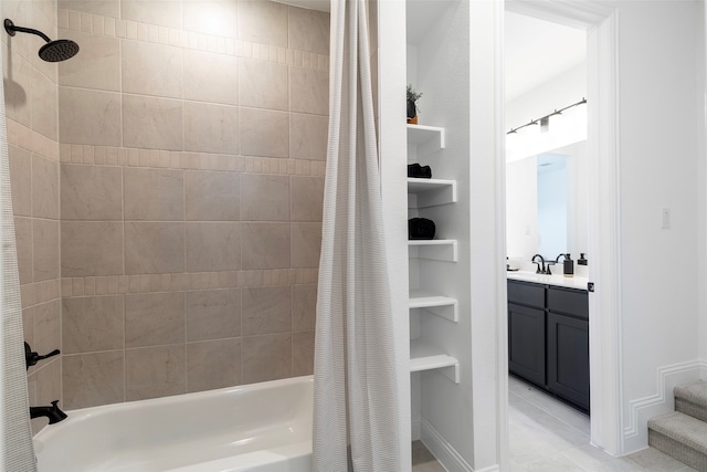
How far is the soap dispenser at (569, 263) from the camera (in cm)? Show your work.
Edges: (567, 252), (568, 276)
Actual size: about 19.8 cm
Apparent size = sqrt((568 - 567)^2 + (276 - 252)^2) = 24 px
Focal length: about 350 px
Depth = focal length * actual size / apparent size = 350 * 19.8 / 24 = 288.8 cm
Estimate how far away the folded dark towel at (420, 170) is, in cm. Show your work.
Edges: (407, 170), (431, 171)
Actual size: about 12.3 cm
Apparent size = sqrt((431 - 407)^2 + (171 - 170)^2) = 24 px
Depth = focal length * actual size / apparent size = 350 * 12.3 / 24 = 179.4 cm
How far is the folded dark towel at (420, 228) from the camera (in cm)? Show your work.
Edges: (407, 228), (435, 228)
Actual size: about 13.7 cm
Apparent size = 435 - 407 = 28 px
Depth = focal length * actual size / apparent size = 350 * 13.7 / 28 = 171.2 cm
